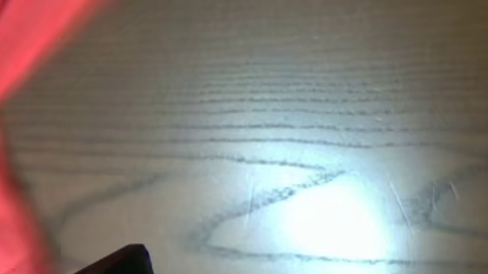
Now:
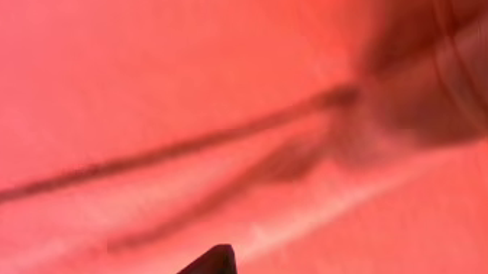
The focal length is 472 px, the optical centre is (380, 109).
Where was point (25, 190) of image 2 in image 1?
out of view
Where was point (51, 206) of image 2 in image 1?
out of view
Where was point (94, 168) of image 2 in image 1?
out of view
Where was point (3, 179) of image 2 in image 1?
out of view
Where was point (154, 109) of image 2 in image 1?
out of view
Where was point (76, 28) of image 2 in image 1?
out of view
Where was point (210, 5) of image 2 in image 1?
out of view
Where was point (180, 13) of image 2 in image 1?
out of view
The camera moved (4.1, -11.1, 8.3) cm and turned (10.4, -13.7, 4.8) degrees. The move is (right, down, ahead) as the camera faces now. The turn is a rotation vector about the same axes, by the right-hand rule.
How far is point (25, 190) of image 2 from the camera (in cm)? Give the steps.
Same point in image 1: out of view, so can't triangulate
Depth ≈ 19.4 cm
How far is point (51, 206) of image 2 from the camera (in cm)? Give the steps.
Same point in image 1: out of view, so can't triangulate
Depth ≈ 19.2 cm
